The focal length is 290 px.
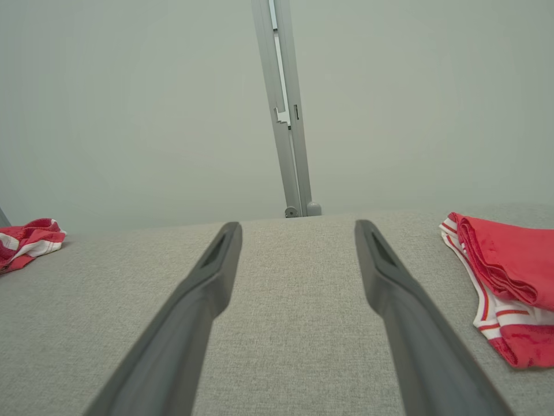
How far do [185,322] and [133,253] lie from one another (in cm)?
41.3

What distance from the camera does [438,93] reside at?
0.52 m

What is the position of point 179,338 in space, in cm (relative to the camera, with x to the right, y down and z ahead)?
(-2.2, 3.0, 6.6)

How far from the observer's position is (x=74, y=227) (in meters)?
0.87

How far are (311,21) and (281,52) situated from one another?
0.251 feet

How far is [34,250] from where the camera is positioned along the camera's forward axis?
18.69 inches

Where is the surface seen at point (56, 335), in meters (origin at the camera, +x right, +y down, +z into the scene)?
(-0.233, 0.135, 0.300)

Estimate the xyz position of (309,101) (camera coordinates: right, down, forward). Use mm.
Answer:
(66, -218, 580)

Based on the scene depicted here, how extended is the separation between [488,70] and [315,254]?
18.75 inches

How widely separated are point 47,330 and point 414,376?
0.39 meters

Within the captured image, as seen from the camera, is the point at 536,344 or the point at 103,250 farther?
the point at 103,250

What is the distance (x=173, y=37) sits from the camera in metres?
0.57

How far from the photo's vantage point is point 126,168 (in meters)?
0.73

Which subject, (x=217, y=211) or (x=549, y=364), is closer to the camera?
(x=549, y=364)

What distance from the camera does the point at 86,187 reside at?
787 millimetres

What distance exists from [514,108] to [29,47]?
1030mm

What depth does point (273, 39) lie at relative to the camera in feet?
1.77

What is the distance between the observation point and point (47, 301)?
1.177 feet

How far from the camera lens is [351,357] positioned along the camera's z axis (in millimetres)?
226

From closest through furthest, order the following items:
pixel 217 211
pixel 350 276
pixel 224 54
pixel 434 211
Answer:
1. pixel 350 276
2. pixel 434 211
3. pixel 224 54
4. pixel 217 211

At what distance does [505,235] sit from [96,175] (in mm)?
870

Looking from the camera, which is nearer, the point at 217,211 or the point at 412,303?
the point at 412,303

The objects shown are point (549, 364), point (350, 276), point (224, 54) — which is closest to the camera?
point (549, 364)
